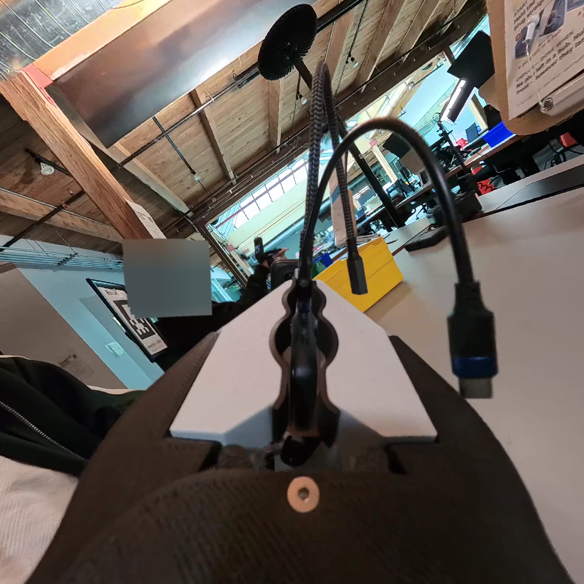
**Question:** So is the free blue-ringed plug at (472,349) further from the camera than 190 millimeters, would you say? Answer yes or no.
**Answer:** no

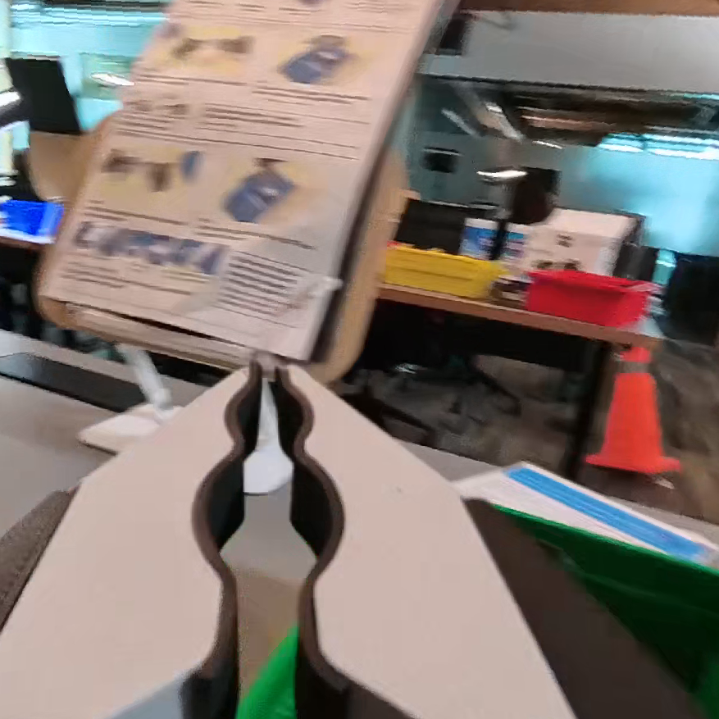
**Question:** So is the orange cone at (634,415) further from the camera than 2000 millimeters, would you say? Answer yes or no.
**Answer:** yes

